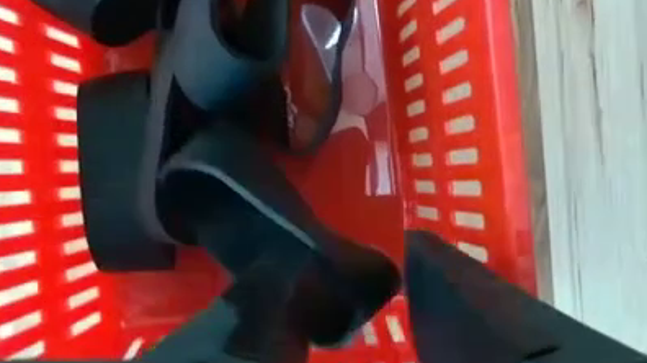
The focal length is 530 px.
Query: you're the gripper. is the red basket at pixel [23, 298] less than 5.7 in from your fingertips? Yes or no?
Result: yes
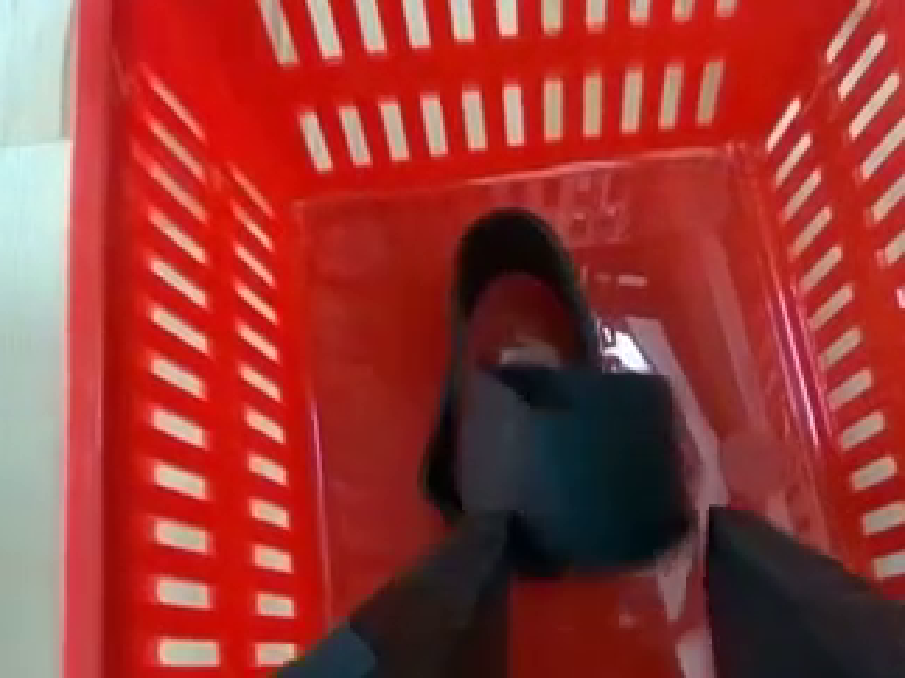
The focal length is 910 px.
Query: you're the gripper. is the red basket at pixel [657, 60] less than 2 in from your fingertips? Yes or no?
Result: no
